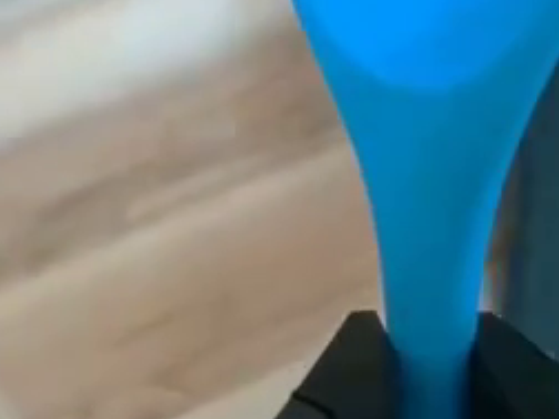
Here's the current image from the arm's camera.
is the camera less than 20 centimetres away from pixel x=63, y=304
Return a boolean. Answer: True
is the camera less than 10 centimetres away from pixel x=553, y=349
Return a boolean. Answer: False
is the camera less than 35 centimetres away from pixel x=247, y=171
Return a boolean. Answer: True
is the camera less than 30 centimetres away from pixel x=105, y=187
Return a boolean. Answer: True
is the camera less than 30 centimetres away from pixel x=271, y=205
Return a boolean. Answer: True
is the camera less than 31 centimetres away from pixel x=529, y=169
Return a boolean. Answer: True
